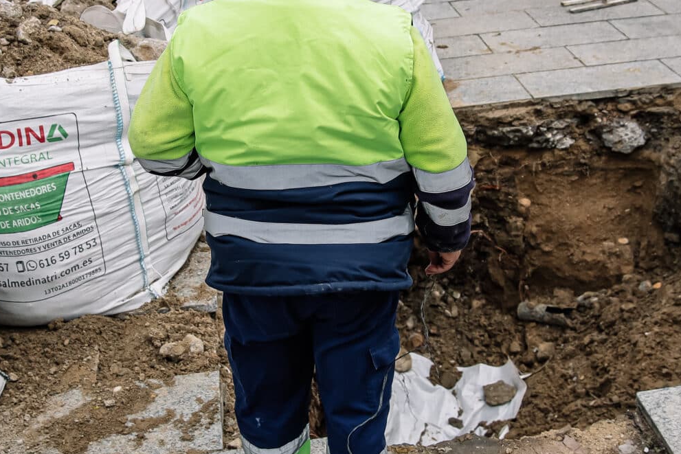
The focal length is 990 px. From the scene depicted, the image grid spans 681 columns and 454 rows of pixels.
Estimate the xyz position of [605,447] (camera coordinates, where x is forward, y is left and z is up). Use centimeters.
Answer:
(325, -87, -73)

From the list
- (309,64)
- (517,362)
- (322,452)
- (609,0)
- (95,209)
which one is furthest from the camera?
(609,0)

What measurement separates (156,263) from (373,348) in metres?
2.01

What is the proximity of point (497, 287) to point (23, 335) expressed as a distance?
8.57 ft

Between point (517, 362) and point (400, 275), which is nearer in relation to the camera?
point (400, 275)

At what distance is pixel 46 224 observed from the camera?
155 inches

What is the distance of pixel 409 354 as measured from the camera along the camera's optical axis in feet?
15.3

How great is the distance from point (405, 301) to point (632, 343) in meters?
1.26

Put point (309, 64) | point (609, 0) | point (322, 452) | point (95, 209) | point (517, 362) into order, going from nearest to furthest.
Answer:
point (309, 64) → point (322, 452) → point (95, 209) → point (517, 362) → point (609, 0)

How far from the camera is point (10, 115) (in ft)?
12.6

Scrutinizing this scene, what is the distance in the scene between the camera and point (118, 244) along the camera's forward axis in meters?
4.16

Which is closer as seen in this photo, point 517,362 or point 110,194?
point 110,194

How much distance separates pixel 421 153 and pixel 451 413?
87.3 inches

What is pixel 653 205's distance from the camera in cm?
544

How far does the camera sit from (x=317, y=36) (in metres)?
2.29

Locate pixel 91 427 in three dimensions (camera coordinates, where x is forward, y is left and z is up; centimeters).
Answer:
(353, 87, -70)

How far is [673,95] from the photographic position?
559cm

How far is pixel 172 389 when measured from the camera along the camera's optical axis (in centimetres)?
375

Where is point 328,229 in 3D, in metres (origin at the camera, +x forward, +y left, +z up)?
(2.39, 0.03, 0.00)

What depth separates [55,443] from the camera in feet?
11.3

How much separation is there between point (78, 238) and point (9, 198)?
0.31 metres

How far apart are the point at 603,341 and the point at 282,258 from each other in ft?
8.73

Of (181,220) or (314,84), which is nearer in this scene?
(314,84)
